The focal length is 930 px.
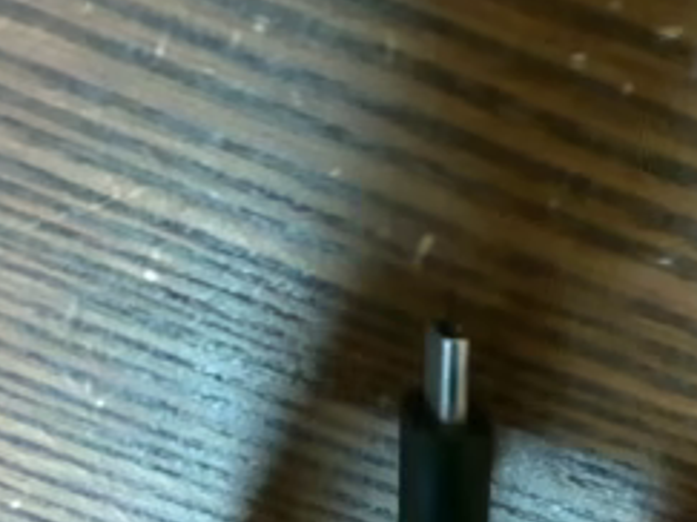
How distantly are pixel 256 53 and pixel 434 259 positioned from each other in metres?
0.02

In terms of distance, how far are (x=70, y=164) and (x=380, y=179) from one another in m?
0.03

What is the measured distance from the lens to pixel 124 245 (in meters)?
0.09

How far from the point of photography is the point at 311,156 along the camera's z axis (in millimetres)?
78

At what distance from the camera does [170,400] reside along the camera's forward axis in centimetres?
9.2

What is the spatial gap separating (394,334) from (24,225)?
3.5cm

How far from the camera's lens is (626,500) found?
0.08 m

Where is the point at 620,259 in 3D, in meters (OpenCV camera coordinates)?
(0.023, 0.000, 0.075)

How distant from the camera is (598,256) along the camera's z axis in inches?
2.96

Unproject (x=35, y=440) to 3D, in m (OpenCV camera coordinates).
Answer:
(-0.032, 0.018, 0.098)

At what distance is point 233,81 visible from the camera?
0.08 metres

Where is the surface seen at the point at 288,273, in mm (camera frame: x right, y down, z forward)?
(-5, 1, 83)

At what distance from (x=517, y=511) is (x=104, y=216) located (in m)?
0.05

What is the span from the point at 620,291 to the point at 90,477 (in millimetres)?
58

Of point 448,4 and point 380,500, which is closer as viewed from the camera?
point 448,4

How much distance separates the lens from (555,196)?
0.07m

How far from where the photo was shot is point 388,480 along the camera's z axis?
0.294ft

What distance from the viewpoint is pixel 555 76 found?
70mm

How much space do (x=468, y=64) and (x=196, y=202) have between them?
0.03 m

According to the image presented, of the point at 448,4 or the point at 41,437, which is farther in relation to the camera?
the point at 41,437
